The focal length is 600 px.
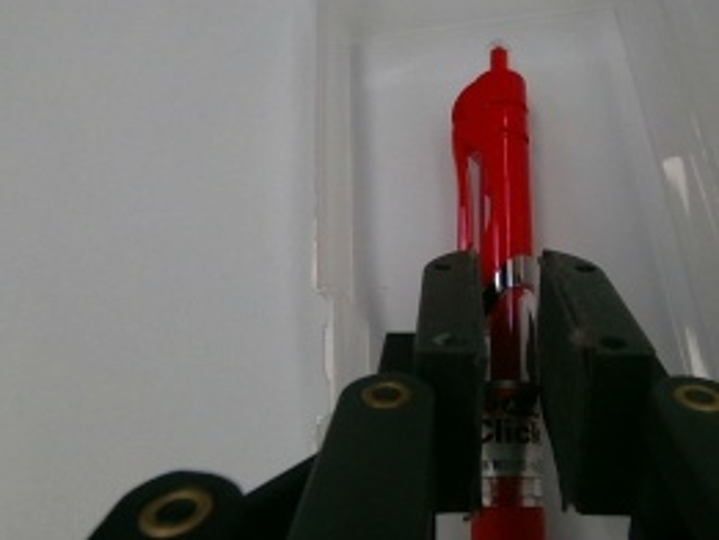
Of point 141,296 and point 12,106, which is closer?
point 141,296

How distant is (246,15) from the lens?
0.163 meters

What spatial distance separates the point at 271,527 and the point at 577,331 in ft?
0.133

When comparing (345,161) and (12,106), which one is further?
(12,106)

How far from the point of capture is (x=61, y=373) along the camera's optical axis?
0.437ft

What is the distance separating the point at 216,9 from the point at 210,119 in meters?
0.037

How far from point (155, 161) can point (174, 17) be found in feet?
0.151

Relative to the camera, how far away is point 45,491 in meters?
0.124

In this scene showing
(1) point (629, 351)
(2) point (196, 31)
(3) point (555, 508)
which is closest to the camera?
(1) point (629, 351)

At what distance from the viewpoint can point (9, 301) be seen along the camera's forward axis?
5.63 inches

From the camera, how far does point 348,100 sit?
0.475 feet

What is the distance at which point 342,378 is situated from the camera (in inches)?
4.67

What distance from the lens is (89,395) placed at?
0.426 feet

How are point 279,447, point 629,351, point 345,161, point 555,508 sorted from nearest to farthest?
point 629,351
point 555,508
point 279,447
point 345,161

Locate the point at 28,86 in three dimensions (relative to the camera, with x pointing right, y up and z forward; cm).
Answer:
(-8.5, 4.8, 16.9)

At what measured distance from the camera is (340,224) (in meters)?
0.132

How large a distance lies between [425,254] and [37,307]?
8.5 centimetres

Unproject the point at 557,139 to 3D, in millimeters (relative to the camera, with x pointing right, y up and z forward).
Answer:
(44, 29, 128)

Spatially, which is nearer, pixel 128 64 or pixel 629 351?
pixel 629 351

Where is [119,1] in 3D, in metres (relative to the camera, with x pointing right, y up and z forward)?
(-0.066, 0.075, 0.175)

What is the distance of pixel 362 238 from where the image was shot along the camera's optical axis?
0.130m

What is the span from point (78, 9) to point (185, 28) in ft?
0.114

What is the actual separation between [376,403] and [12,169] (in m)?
0.131
